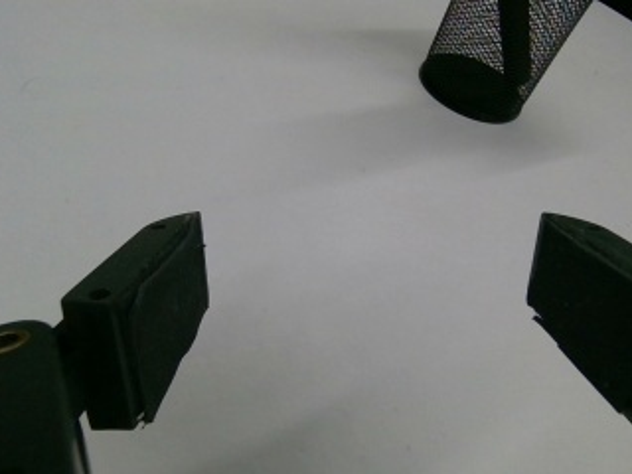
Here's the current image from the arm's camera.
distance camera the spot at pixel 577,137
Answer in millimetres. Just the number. 318
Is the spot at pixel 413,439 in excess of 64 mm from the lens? yes
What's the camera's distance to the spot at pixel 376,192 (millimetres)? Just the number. 227
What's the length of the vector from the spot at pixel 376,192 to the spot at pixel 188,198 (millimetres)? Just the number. 95
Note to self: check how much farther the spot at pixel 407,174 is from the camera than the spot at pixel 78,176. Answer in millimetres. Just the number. 51
